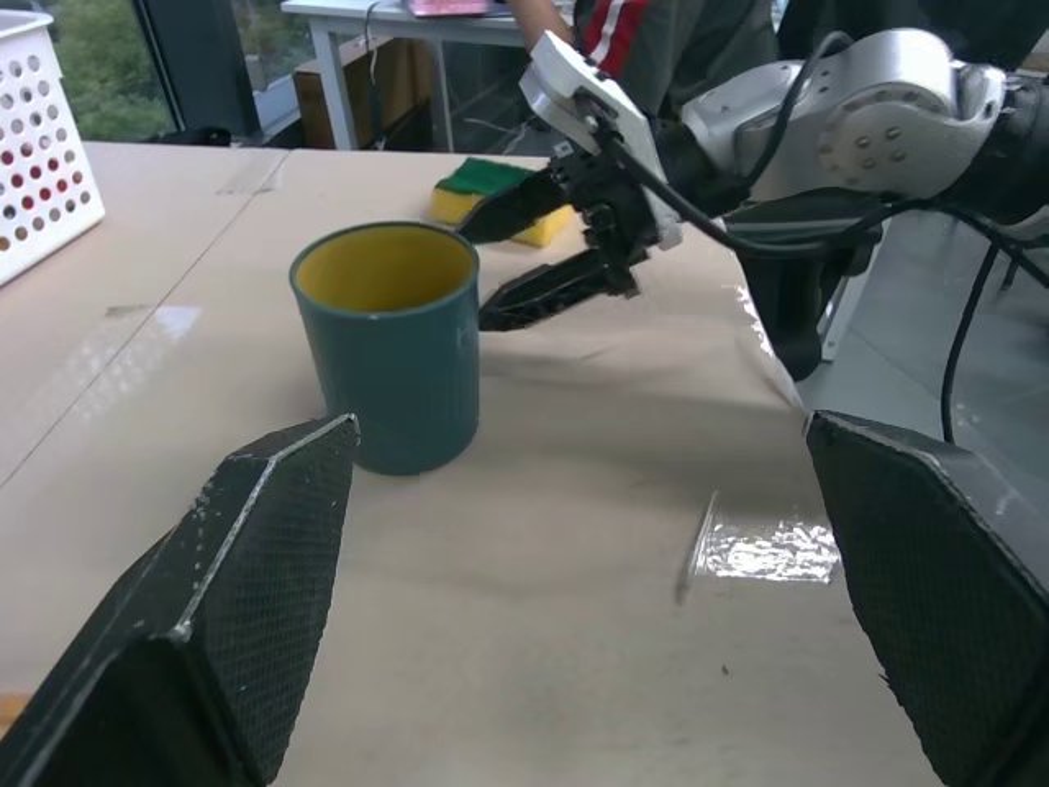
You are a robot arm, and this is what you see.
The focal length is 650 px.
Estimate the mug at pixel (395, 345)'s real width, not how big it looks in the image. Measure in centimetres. 7.3 centimetres
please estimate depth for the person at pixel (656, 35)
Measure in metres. 0.812 metres
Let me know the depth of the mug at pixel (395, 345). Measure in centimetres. 25.9 centimetres
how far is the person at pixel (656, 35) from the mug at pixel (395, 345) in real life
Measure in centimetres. 73.6 centimetres
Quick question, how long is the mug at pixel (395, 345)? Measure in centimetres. 11.5 centimetres
